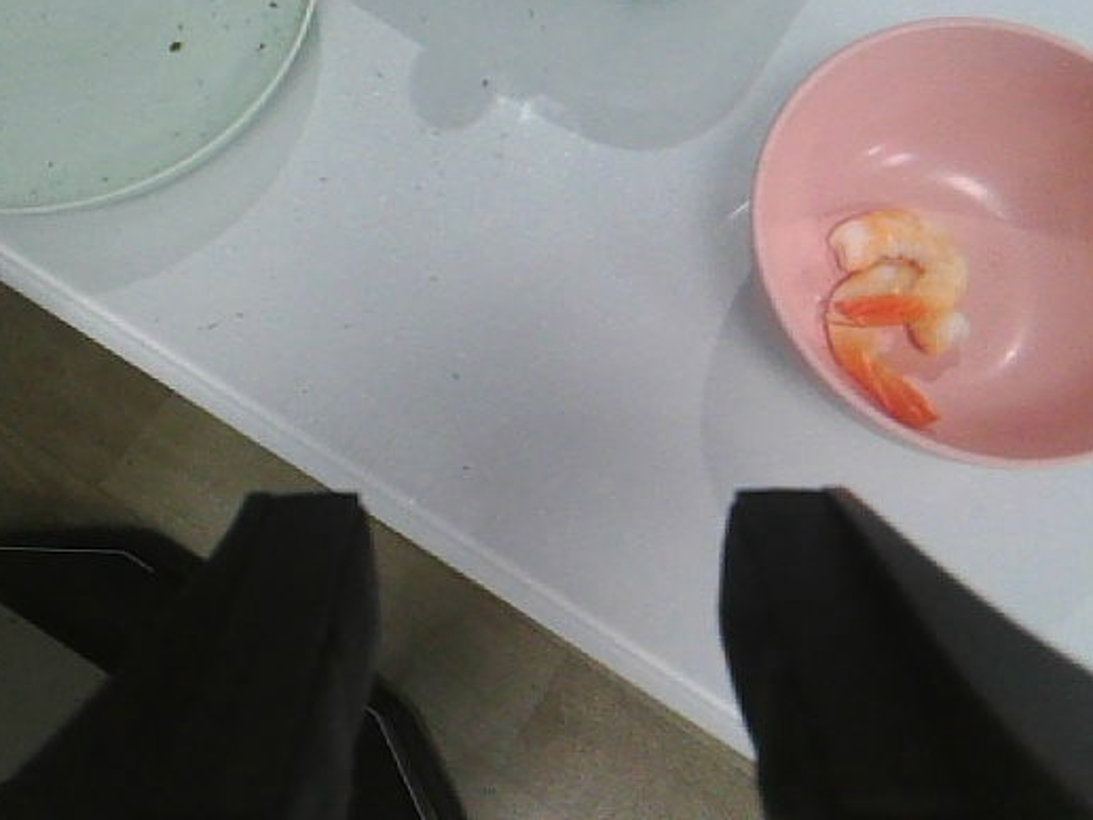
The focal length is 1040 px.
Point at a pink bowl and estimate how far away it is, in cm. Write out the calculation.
Location: (988, 127)
Opposite edges: (979, 20), (979, 459)
Size in the image = 459 - 20 = 439 px
Actual size: about 13.0 cm
Distance = focal length * actual size / size in the image = 1040 * 13.0 / 439 = 30.8 cm
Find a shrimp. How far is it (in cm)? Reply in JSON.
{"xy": [857, 345], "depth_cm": 32.7}
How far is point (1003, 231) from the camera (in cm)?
34.4
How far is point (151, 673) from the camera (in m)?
0.082
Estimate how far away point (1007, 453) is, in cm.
28.3
